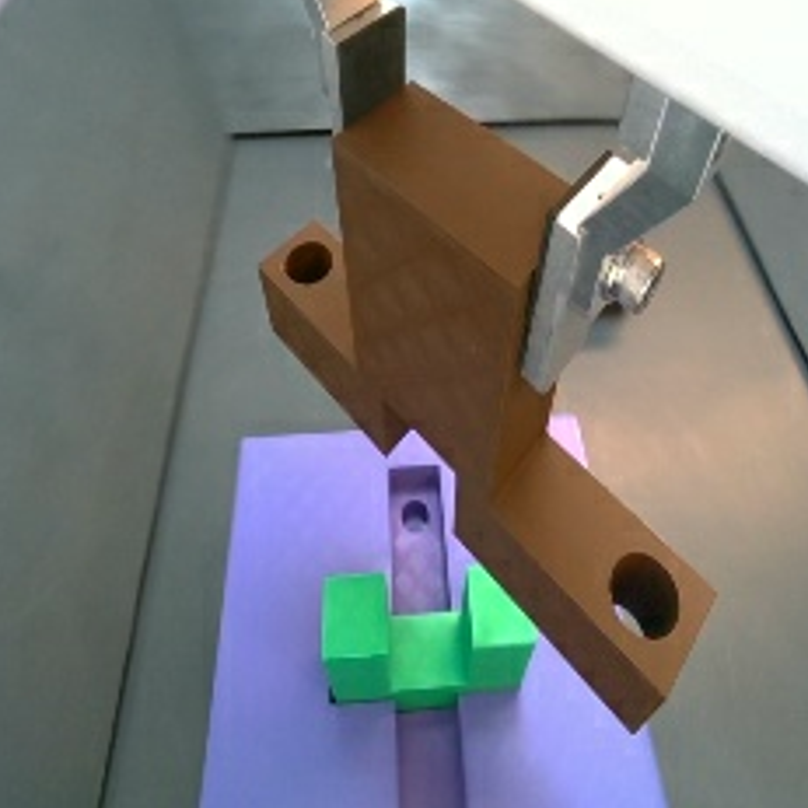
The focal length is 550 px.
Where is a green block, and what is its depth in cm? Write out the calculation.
Position in the image: (358, 606)
Edges: (323, 638), (390, 638)
Size in the image = 390 − 323 = 67 px
Physical size ≈ 3.1 cm
Distance = focal length × physical size ÷ size in the image = 550 × 3.1 ÷ 67 = 25.4 cm
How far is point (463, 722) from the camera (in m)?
0.288
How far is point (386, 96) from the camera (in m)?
0.159
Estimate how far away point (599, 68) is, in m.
0.634
